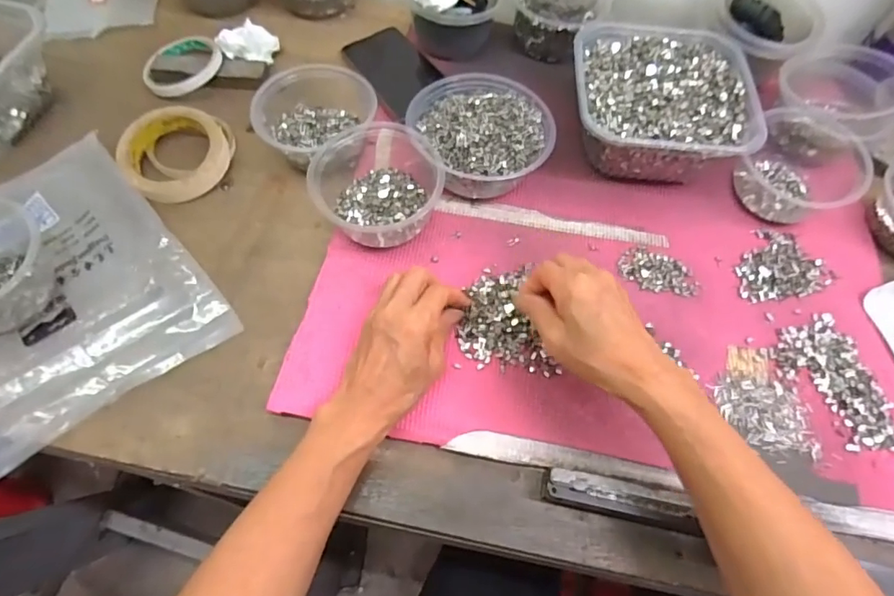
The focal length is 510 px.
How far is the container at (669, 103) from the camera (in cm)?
52.6
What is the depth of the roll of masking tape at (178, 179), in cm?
50.4
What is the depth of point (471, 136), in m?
0.479
